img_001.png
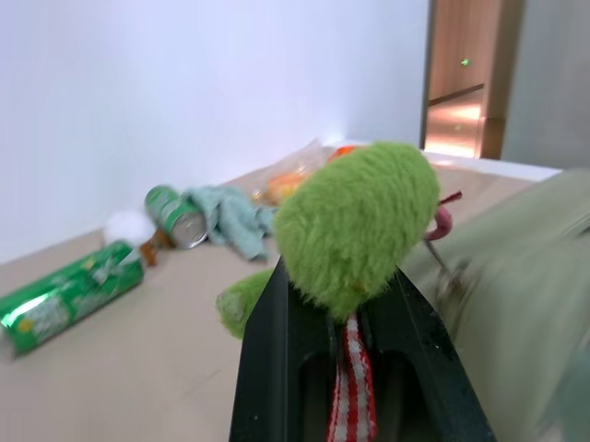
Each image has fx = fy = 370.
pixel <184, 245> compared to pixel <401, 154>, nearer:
Pixel <401, 154>.
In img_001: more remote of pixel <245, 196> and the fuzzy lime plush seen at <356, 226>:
Pixel <245, 196>.
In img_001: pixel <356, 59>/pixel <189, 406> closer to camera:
Pixel <189, 406>.
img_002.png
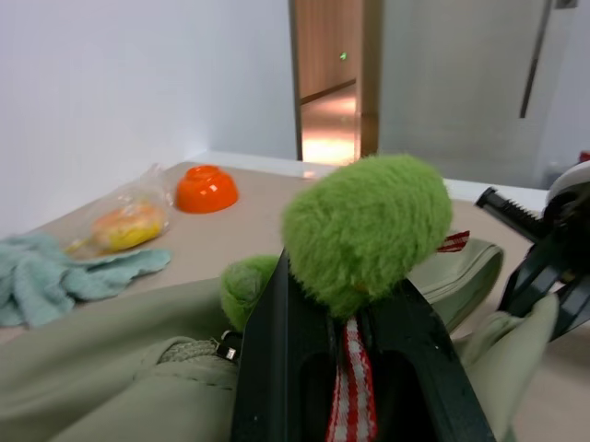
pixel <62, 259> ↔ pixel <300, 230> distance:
17.7 inches.
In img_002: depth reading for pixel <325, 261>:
2.5 inches.
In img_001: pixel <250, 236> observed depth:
18.7 inches.
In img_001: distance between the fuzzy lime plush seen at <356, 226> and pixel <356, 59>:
38.4 inches.
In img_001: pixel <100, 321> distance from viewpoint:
14.6 inches.
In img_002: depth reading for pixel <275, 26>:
40.9 inches.
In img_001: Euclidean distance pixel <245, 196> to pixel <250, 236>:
4.3 inches.
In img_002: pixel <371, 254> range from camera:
2.5 inches.
